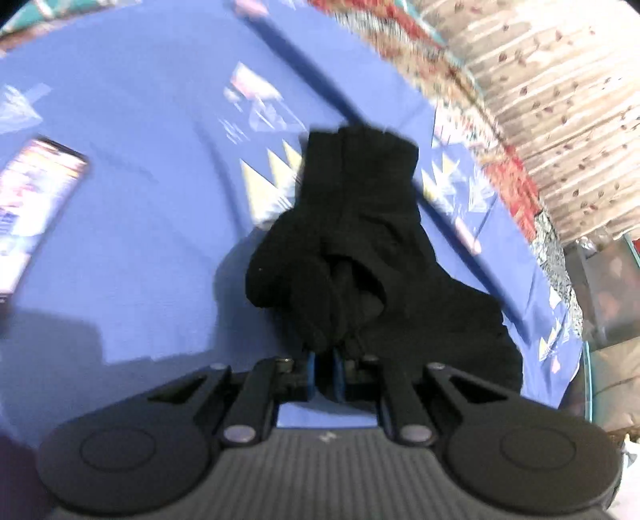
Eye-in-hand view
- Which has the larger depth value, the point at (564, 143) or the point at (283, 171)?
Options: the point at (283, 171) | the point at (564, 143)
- the point at (564, 143)
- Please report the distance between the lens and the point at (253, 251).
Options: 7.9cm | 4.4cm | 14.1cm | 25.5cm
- 25.5cm
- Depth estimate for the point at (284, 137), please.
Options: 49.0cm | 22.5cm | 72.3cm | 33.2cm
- 33.2cm
